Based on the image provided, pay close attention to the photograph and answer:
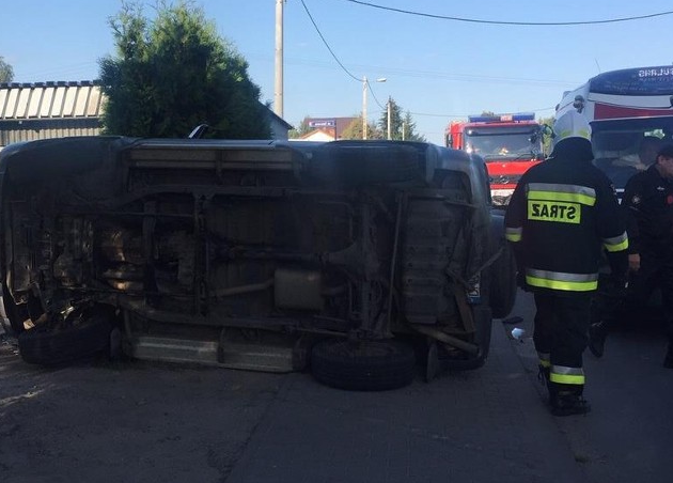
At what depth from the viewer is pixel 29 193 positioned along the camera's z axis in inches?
229

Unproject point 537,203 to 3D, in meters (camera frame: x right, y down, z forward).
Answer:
(1.43, -0.27, 5.49)

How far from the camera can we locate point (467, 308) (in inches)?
214

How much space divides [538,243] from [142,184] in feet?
9.51

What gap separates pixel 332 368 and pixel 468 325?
100 cm

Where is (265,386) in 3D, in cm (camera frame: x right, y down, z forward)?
(-52, 105, 567)

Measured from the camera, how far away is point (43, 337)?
5.78 meters

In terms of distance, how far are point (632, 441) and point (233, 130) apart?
707 cm

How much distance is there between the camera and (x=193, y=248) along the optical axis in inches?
221

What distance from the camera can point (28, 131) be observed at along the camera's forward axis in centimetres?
1313

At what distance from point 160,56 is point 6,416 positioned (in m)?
6.44

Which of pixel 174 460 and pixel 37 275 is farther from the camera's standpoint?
pixel 37 275

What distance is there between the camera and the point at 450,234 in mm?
5351

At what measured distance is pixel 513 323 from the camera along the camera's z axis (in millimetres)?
6425

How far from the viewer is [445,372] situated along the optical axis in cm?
614

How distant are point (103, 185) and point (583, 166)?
3.48 metres

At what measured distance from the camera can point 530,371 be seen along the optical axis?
21.5ft

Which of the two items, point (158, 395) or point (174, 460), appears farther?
point (158, 395)

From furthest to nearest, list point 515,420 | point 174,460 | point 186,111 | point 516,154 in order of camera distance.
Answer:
point 516,154 → point 186,111 → point 515,420 → point 174,460

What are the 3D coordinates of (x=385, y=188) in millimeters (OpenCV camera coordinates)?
(333, -362, 5293)

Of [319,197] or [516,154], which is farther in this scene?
[516,154]

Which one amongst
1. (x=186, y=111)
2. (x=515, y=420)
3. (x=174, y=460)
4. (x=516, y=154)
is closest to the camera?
(x=174, y=460)

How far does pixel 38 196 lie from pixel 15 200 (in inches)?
8.0
